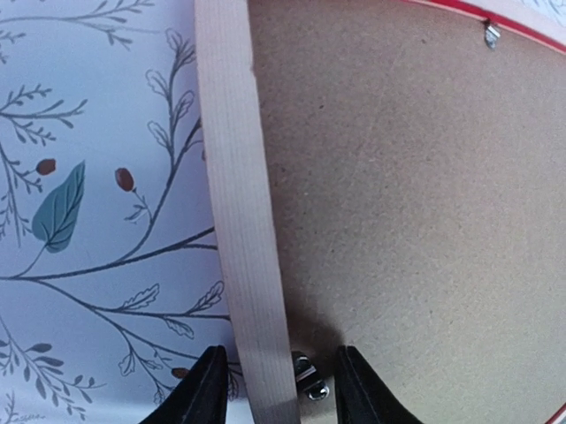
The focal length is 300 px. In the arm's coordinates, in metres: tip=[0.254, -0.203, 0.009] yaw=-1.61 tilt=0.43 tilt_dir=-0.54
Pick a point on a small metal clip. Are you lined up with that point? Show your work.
Small metal clip: at (309, 382)
Where the gripper would land: (281, 360)
Offset right in the picture ~ 0.010 m
Offset up in the picture ~ -0.012 m
Picture right, in the arm's axes = (cos(yaw), sin(yaw)) = (cos(-1.61), sin(-1.61)) = (-0.039, -0.999)
Picture up, in the arm's axes = (-sin(yaw), cos(yaw)) = (0.999, -0.039)
Move = offset right * picture right + offset up * picture up = 0.010 * (-0.039, -0.999) + (-0.012) * (0.999, -0.039) = (-0.012, -0.010) m
Goal = tip + move = (0.254, -0.203) + (-0.012, -0.010) = (0.242, -0.213) m
Length of the move = sqrt((-0.012)**2 + (-0.010)**2) = 0.016 m
Lined up (within 0.02 m)? 0.016 < 0.02, so yes
